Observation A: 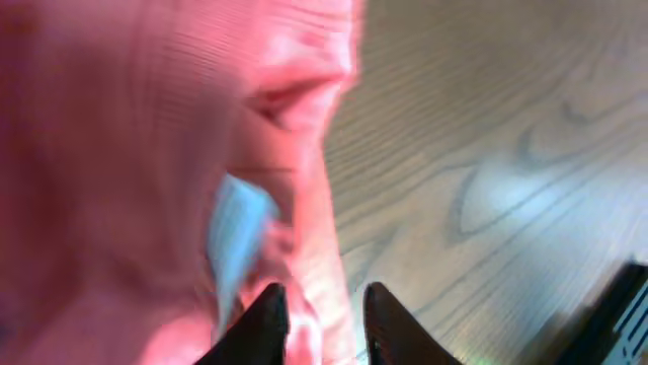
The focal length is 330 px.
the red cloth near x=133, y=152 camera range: 5.7 inches.
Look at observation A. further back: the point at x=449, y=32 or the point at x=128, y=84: The point at x=449, y=32.
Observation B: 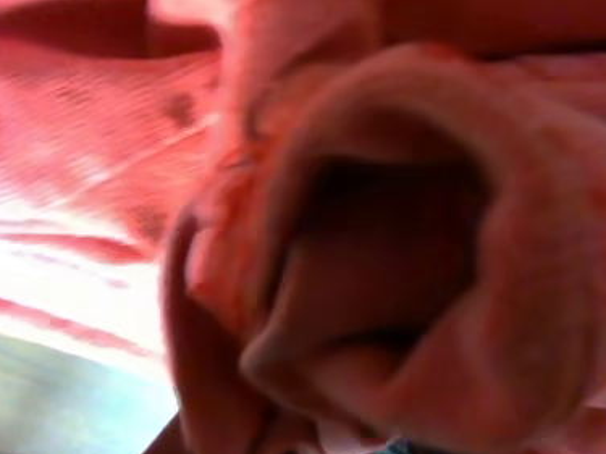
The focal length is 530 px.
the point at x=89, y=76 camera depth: 3.9 inches.
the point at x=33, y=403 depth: 8.8 inches.
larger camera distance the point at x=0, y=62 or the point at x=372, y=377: The point at x=0, y=62.
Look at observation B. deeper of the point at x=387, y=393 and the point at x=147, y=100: The point at x=147, y=100.
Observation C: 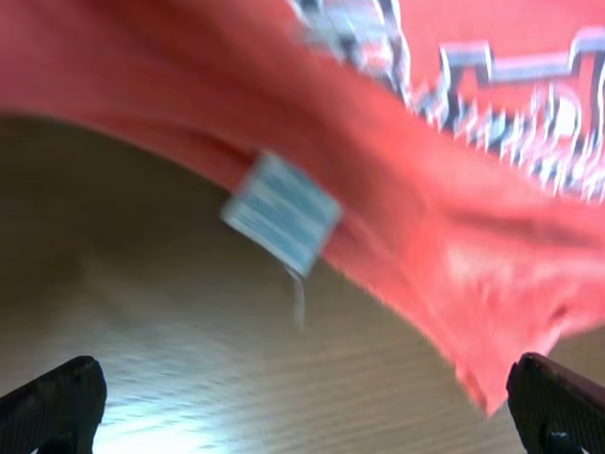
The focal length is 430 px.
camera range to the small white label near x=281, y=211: 5.9 inches.
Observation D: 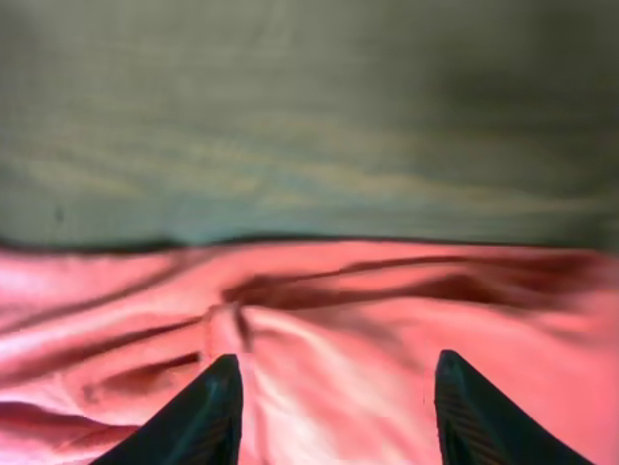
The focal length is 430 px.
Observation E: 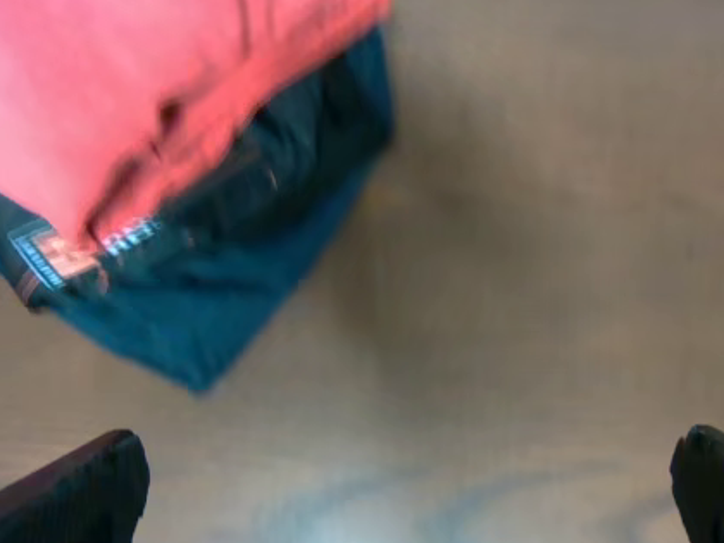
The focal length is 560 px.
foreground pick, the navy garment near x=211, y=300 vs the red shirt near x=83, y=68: The red shirt.
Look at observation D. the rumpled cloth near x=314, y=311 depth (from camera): 9.4 inches.
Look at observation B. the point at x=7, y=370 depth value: 8.2 inches.
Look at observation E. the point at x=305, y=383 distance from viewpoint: 14.4 inches.
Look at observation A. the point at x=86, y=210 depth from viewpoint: 5.4 inches.
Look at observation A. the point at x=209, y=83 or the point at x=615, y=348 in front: The point at x=209, y=83.
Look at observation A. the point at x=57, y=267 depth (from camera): 5.2 inches.
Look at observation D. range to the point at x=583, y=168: 8.8 inches.
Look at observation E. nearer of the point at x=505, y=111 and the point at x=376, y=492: The point at x=376, y=492.
